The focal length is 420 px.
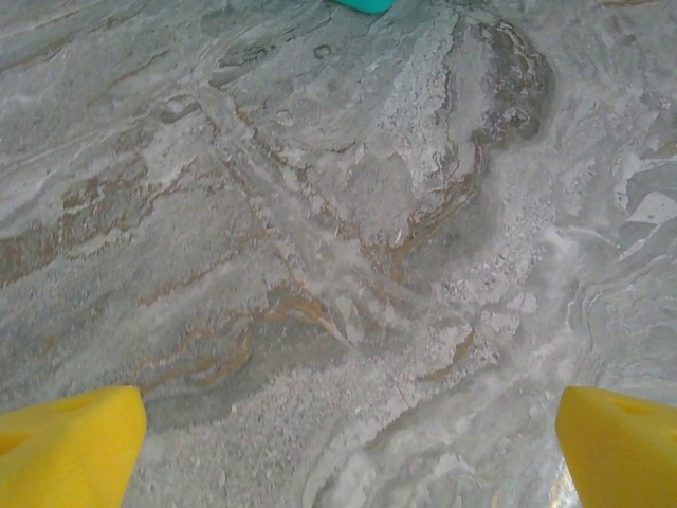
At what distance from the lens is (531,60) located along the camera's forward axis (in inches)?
11.38

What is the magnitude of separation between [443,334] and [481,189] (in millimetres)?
92

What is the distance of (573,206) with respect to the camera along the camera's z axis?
24.5 cm

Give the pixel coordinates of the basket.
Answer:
(365, 4)

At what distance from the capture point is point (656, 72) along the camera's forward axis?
0.957ft

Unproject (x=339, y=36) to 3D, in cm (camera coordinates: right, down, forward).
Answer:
(-0.3, -15.2, 28.8)

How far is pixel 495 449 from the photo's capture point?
193mm

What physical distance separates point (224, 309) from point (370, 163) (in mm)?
119

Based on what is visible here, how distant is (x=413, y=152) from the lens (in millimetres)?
254

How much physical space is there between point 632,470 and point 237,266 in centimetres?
18.6

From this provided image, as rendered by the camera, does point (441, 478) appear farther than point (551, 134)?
No

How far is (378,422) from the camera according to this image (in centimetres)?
19.5

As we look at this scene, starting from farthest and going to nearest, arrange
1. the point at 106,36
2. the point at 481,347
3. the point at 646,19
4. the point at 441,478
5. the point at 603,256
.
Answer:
the point at 646,19 > the point at 106,36 > the point at 603,256 > the point at 481,347 > the point at 441,478

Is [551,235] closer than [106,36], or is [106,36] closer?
[551,235]

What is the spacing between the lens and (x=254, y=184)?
0.785 ft

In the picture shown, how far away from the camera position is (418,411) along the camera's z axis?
19.8 cm

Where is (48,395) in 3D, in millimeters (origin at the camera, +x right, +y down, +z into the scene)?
(-138, 65, 191)

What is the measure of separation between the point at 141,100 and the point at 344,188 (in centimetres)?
14.1
